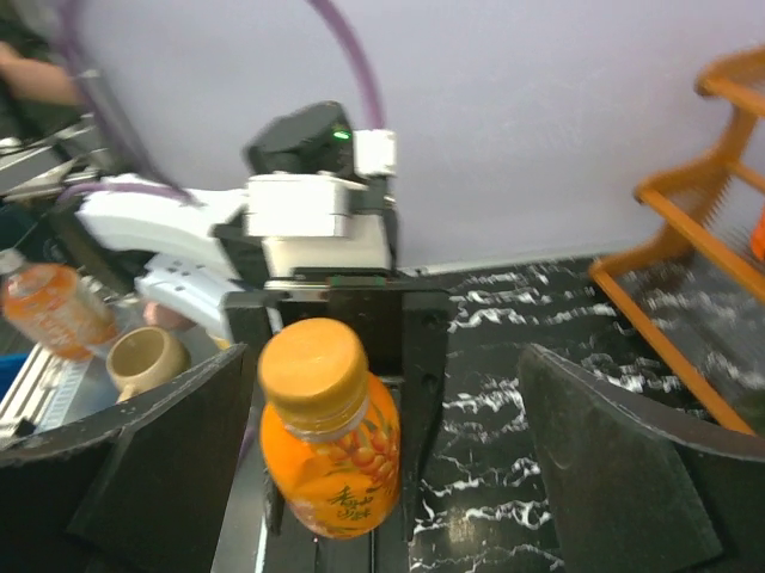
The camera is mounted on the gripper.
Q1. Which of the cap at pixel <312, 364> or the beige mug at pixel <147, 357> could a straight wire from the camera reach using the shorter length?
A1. The cap.

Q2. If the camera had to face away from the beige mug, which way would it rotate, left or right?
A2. Right.

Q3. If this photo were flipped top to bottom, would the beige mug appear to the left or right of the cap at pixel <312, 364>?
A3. Left.

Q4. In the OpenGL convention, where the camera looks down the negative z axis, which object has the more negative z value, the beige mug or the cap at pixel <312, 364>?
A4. The beige mug.

